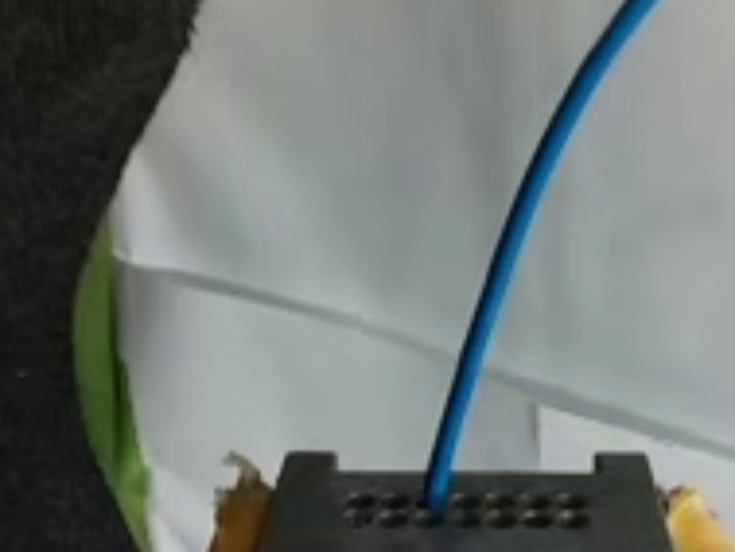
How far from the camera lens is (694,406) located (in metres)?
0.387

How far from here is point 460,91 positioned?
0.402 meters

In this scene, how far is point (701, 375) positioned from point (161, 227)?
0.231 meters

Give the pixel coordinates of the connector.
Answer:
(464, 542)

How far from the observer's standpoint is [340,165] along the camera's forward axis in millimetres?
441

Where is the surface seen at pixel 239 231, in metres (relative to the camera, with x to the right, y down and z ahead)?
(-0.051, -0.018, 0.475)

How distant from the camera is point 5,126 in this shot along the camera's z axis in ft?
1.281

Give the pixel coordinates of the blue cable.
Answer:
(530, 211)

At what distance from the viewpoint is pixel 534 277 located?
0.409 m

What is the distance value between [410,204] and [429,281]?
0.030 metres

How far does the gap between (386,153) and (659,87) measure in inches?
4.22

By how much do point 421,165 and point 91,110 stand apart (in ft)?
0.385

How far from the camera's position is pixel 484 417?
1.434 feet

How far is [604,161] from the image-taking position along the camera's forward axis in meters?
0.379

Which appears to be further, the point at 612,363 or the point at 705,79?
the point at 612,363

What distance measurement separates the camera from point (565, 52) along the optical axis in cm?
37.5

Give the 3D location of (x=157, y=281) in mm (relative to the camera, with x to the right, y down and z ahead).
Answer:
(-88, 3, 501)

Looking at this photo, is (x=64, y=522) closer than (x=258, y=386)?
No

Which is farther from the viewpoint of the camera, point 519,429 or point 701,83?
point 519,429
